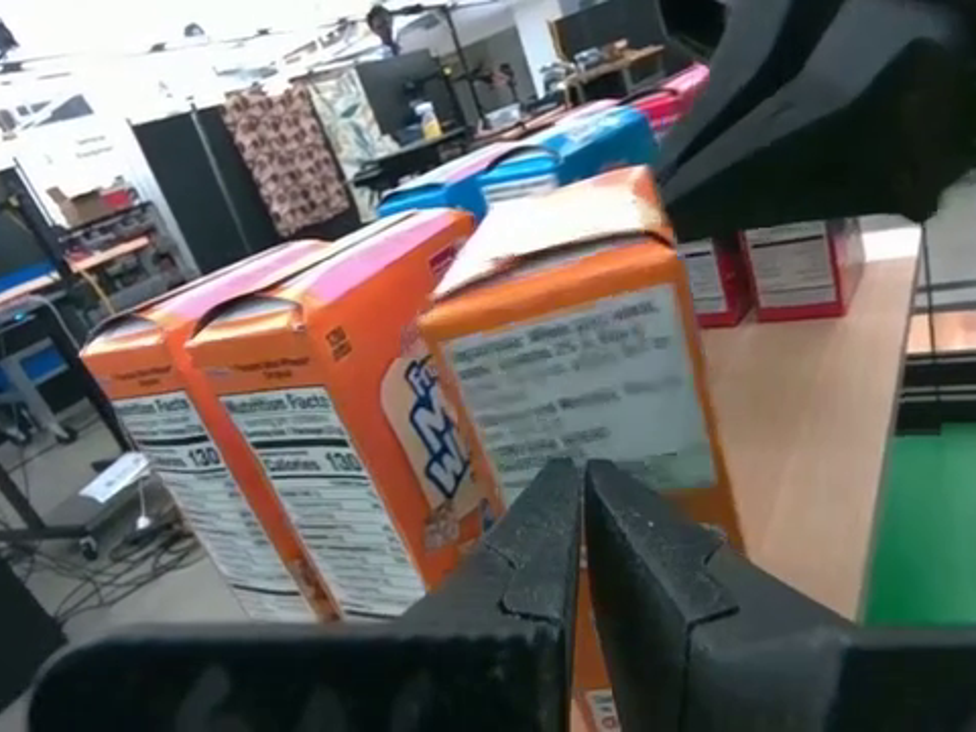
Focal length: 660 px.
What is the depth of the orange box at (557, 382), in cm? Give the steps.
Real span ≈ 4.0 cm
Opposite edges: (458, 404), (700, 352)
Span in pixels = √((700 - 458)² + (404 - 352)²) = 248 px
Distance = focal length · real span / span in pixels = 660 · 4.0 / 248 = 10.6 cm
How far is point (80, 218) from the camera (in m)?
4.634
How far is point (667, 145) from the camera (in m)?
0.171
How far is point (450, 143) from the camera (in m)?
3.955
